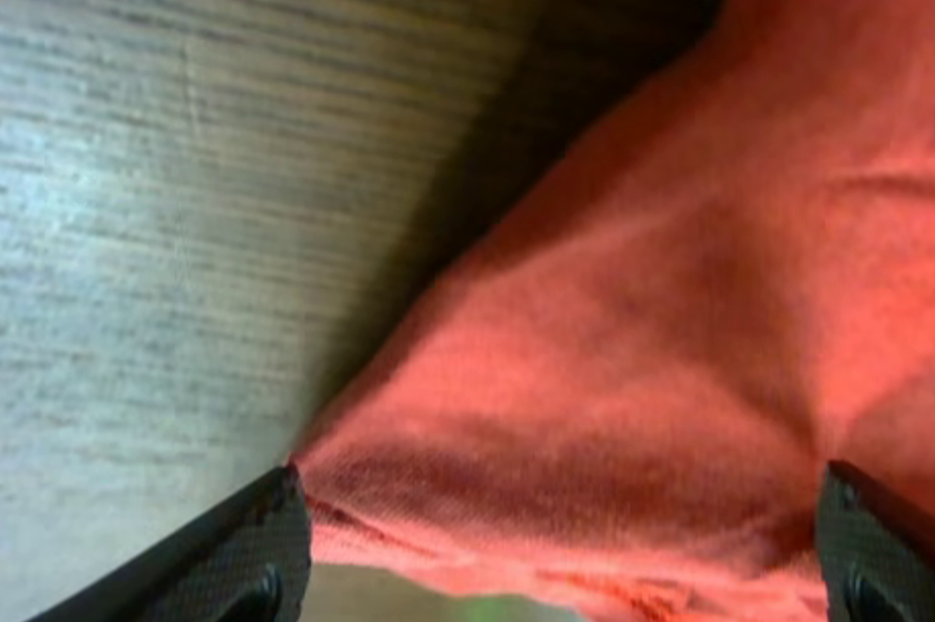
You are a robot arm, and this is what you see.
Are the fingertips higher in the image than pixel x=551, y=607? yes
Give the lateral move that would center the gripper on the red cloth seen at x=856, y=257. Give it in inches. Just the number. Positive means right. 1.3
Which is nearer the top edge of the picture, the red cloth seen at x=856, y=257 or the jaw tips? the red cloth seen at x=856, y=257
